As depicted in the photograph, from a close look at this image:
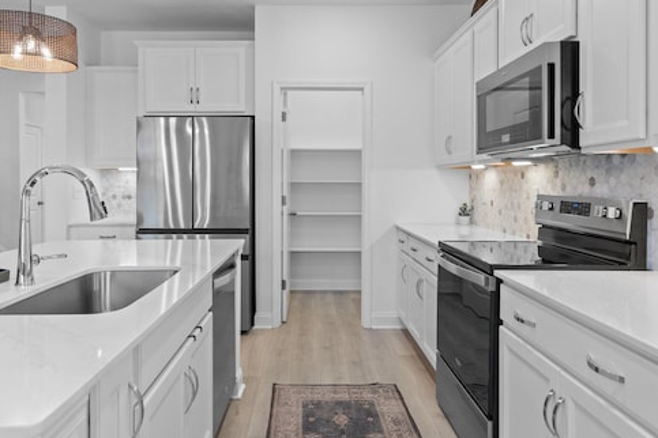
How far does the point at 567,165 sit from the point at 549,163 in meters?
0.19

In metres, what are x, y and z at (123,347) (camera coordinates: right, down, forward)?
(-0.42, 0.26, 1.01)

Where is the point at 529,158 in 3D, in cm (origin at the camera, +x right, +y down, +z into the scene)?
(107, -33, 269)

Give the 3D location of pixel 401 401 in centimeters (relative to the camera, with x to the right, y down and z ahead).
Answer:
(40, 101, 282)

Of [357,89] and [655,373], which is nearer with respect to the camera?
[655,373]

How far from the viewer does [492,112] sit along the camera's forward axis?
105 inches

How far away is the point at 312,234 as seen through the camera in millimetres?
5692

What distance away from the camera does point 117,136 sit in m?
4.41

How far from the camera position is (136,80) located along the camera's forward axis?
14.4 ft

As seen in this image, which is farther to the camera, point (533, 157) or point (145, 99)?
point (145, 99)

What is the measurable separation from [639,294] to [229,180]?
3.01 meters

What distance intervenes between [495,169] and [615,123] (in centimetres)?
197

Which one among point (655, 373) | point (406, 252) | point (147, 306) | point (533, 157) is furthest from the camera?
point (406, 252)

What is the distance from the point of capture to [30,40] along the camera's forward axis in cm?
228

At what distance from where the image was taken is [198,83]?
13.7 feet

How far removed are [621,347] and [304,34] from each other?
11.6 ft

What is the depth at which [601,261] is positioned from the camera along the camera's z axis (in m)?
2.12

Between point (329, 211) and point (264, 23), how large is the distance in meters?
2.29

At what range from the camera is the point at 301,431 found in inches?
97.5

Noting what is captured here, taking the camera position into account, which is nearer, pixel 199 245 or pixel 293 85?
pixel 199 245

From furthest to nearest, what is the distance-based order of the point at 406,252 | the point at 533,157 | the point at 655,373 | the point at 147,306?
the point at 406,252, the point at 533,157, the point at 147,306, the point at 655,373

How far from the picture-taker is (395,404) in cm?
279

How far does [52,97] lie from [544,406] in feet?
13.9
